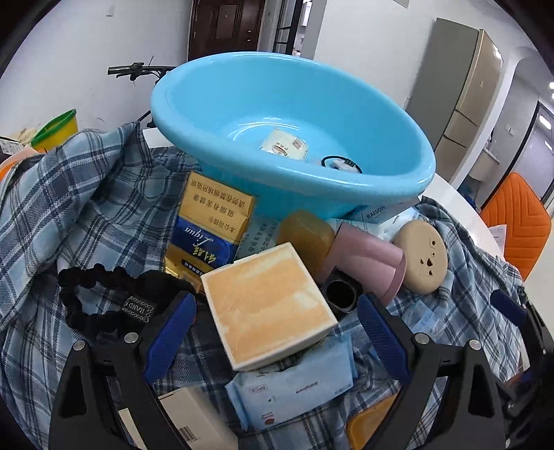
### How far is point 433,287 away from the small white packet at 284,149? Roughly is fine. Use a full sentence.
Between point 433,287 and the small white packet at 284,149, the distance is 0.24 m.

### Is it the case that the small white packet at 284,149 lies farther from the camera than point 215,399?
yes

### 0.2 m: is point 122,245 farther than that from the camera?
no

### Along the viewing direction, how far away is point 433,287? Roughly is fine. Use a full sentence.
The distance between the lens and point 433,287 is 0.18 m.

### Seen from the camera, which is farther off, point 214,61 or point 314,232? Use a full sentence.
As for point 214,61 and point 314,232, the farther away is point 214,61.

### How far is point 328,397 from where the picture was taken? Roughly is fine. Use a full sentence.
From the lens, point 328,397 is about 0.11 m away.

